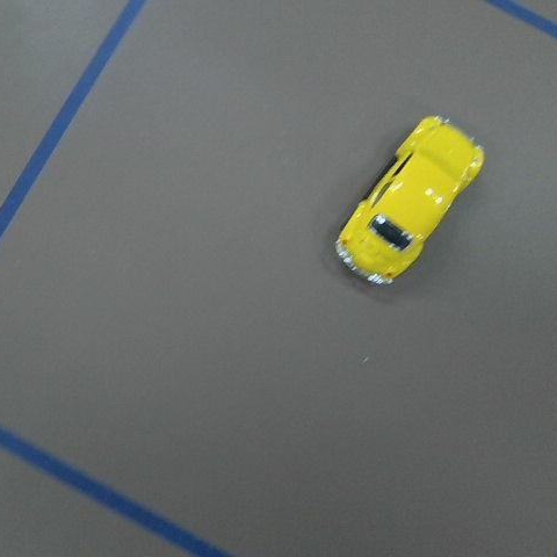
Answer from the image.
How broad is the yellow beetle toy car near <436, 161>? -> 4.2 cm.
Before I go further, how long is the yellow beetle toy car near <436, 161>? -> 10.3 cm.
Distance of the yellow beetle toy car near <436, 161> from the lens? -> 31.0 cm.
